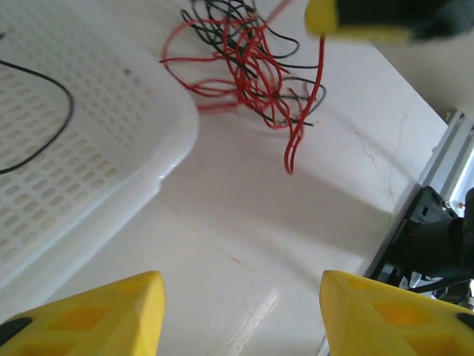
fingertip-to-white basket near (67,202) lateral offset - Left by 0.14 meters.
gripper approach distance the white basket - 0.14 meters.
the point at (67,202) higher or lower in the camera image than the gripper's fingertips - Higher.
